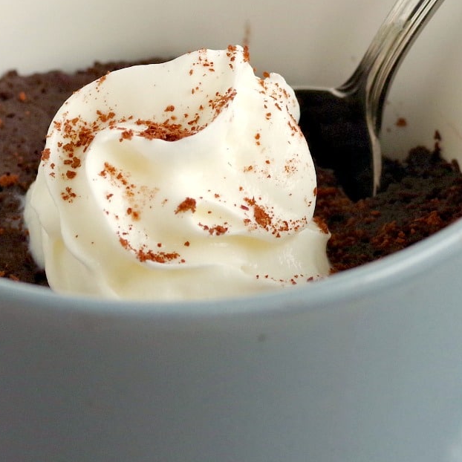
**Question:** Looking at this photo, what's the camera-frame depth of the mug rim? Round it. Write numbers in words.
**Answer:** Nineteen centimetres.

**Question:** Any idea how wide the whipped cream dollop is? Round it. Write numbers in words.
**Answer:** Three centimetres.

